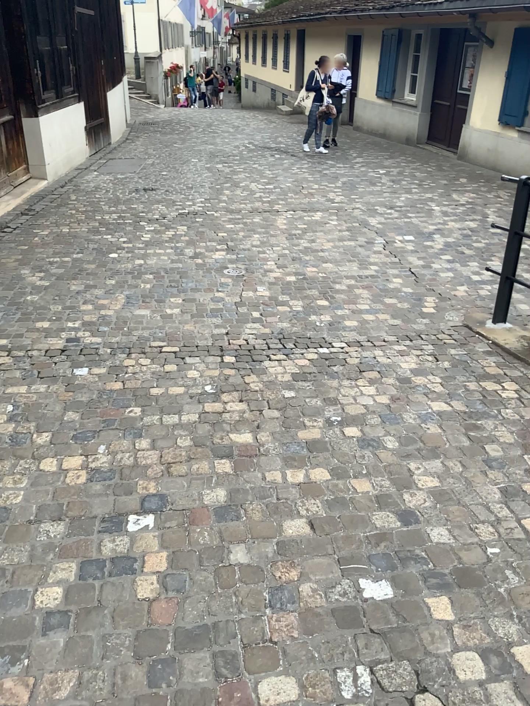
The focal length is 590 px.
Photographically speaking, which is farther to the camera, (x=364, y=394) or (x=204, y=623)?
(x=364, y=394)

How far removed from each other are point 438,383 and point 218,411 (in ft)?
4.04

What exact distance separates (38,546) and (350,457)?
4.17 feet

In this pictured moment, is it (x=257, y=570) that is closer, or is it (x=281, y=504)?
(x=257, y=570)

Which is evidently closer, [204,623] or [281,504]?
[204,623]

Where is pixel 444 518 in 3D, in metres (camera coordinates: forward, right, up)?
(2.16, 0.67, -0.64)

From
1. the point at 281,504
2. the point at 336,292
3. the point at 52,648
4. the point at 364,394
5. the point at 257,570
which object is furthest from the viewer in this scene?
the point at 336,292

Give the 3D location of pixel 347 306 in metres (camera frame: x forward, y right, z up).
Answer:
(4.25, 0.61, 0.28)

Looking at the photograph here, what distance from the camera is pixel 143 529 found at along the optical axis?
208 centimetres

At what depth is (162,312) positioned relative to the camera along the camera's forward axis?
4074 millimetres

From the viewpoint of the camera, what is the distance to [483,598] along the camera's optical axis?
1.81m

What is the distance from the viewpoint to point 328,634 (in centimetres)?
169

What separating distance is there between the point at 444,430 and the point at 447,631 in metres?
1.18

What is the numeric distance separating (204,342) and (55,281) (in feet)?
5.37

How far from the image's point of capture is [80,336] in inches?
144

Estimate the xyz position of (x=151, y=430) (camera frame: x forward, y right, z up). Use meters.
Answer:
(2.70, -0.51, -0.39)

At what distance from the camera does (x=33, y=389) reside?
3027mm

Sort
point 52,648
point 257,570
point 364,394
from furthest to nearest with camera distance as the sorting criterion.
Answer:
point 364,394, point 257,570, point 52,648

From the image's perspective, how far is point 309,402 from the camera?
9.72ft

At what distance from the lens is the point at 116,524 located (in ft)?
6.91

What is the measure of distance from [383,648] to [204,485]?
3.08 feet

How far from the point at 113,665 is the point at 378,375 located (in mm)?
2096

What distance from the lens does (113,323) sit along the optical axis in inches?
152
